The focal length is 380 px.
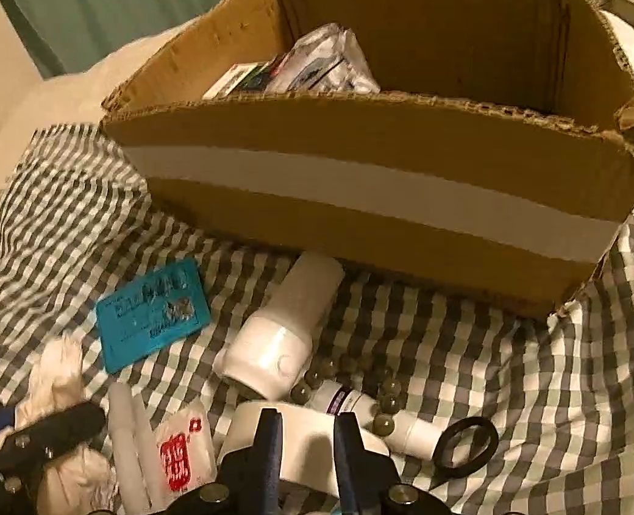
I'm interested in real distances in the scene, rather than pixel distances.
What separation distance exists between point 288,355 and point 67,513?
0.150 metres

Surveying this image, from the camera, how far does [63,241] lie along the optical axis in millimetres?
322

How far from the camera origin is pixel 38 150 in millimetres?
403

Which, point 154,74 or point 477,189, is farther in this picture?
point 154,74

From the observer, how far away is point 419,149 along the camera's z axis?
0.440 feet

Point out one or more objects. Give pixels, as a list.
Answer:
- white tape roll (308, 440)
- scrunchie (64, 367)

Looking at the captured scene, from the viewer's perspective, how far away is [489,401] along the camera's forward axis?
0.191 m

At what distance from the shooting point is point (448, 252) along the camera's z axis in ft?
0.592

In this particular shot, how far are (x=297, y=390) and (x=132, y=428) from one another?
0.377 feet

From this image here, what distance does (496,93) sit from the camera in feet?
0.994

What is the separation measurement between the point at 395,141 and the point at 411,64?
241 mm

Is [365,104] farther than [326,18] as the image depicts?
No

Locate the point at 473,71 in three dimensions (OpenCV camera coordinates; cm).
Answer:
(14.2, -17.8, 29.6)

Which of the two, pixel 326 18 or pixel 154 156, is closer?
pixel 154 156

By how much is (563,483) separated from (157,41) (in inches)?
33.45

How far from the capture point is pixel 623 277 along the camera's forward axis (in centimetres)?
17.7

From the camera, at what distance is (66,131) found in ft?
1.360

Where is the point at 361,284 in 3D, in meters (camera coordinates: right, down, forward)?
(0.030, 0.018, 0.255)
